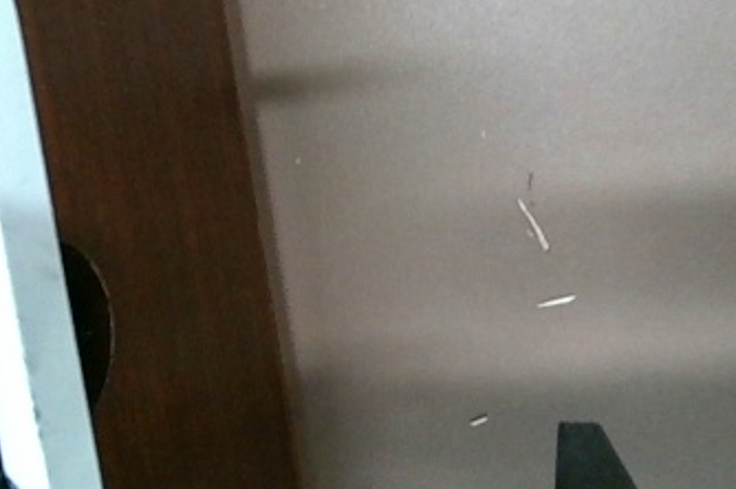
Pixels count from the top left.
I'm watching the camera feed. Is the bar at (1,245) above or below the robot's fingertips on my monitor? above
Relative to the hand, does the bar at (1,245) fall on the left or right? left
